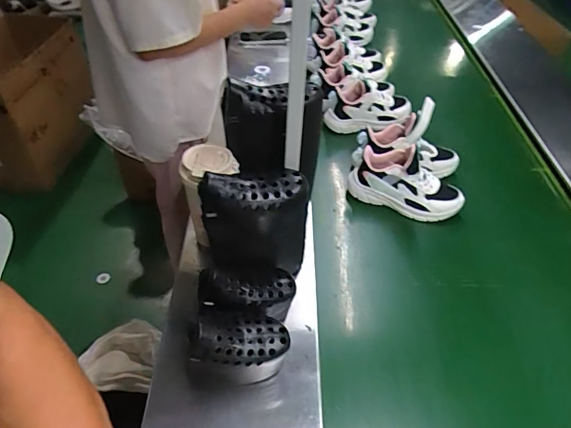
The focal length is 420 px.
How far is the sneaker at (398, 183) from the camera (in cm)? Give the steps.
Edge pixels: (352, 168), (463, 206)
True size parallel to the image plane ~ 24.6 cm
Apparent size = sqrt((463 - 352)**2 + (206 - 168)**2) = 117 px
Depth = focal length * true size / apparent size = 420 * 24.6 / 117 = 88.3 cm
